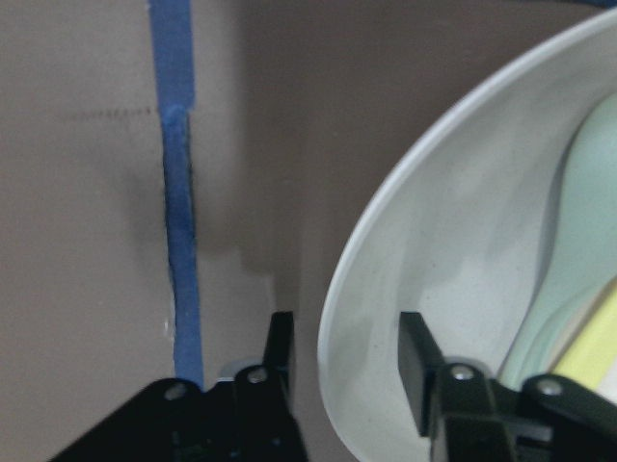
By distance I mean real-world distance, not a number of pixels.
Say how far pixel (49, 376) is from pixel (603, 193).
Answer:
7.8 inches.
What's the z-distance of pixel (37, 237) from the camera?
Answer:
5.3 inches.
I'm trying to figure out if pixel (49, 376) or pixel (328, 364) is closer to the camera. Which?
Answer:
Pixel (328, 364).
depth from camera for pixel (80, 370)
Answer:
6.3 inches.
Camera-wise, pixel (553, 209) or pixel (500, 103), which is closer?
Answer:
Pixel (500, 103).
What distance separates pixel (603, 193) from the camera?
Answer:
5.7 inches.
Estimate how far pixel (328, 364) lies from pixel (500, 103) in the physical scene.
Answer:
3.6 inches.
